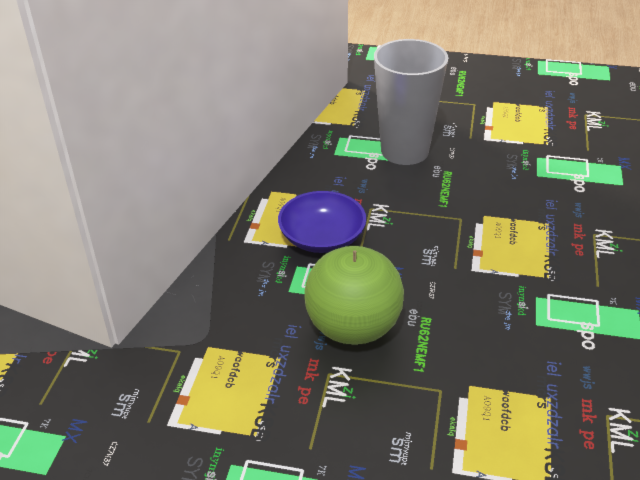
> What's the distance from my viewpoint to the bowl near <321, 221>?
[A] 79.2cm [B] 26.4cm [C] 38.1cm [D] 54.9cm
A
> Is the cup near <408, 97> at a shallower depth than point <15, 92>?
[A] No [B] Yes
A
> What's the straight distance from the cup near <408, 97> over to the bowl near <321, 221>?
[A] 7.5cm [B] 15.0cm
B
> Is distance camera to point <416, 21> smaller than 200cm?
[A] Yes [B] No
B
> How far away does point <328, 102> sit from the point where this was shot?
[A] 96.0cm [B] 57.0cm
A
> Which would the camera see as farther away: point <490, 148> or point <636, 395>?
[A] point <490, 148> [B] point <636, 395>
A
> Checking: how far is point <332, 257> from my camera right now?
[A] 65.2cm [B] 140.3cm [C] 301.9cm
A
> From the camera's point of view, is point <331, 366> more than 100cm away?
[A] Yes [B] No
B
